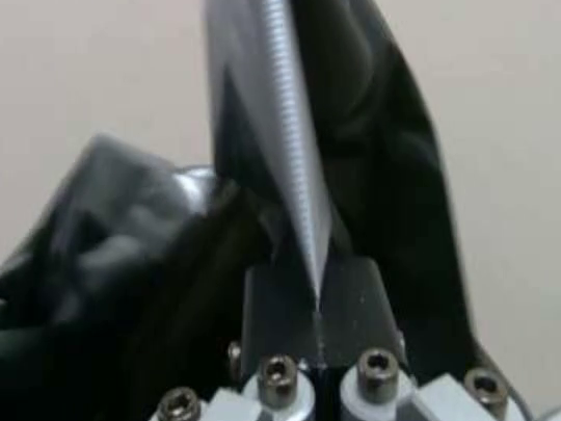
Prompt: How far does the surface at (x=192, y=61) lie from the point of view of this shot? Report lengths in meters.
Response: Maybe 0.37 m.

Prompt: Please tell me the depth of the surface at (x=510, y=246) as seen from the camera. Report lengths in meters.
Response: Around 0.29 m.

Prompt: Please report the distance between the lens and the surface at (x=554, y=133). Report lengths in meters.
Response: The camera is 0.29 m from the surface at (x=554, y=133).

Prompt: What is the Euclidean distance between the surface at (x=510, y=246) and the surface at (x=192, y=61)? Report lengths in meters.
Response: About 0.23 m apart.

